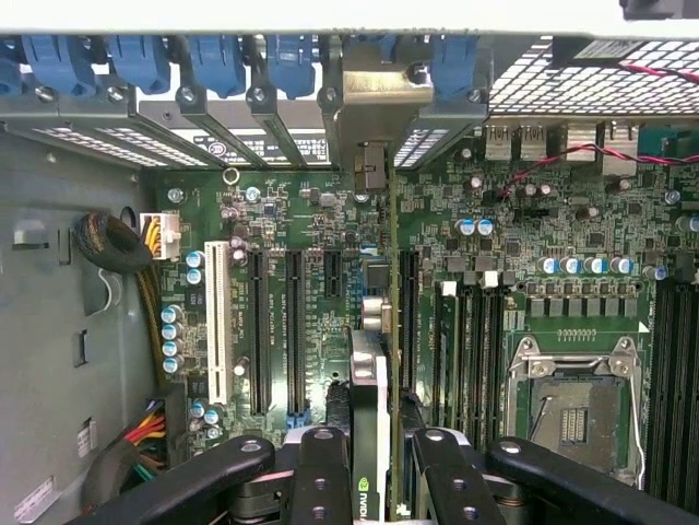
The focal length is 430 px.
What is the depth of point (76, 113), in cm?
12.2
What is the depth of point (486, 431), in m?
0.241
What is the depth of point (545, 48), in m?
0.124
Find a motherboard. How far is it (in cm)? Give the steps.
Pixel: (528, 279)
Opposite edges: (163, 287), (657, 320)
Apparent span = √((657 - 163)² + (320 - 287)²) = 495 px
Actual span ≈ 27.5 cm
Distance = focal length · actual span / apparent span = 430 · 27.5 / 495 = 23.9 cm
